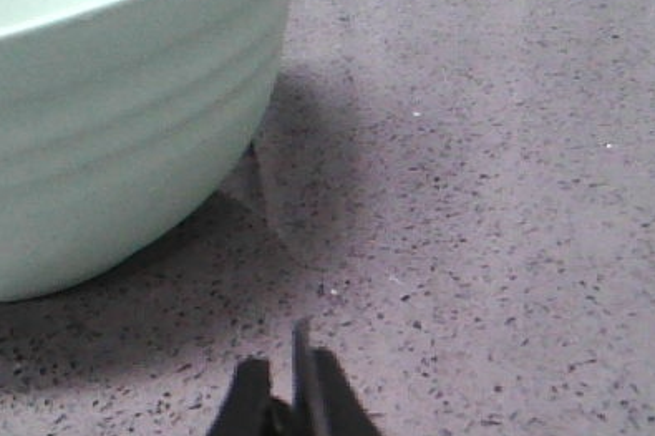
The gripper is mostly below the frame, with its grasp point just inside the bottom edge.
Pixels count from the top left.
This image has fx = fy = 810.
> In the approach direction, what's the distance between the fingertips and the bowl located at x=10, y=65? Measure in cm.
5.5
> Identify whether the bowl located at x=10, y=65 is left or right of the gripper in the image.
left
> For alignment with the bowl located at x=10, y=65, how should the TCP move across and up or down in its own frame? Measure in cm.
5.3 left; 3.9 up
